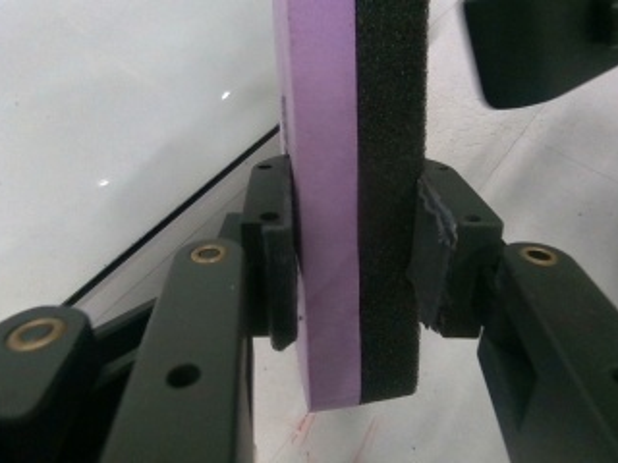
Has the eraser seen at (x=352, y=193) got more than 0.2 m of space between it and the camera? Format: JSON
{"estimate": false}
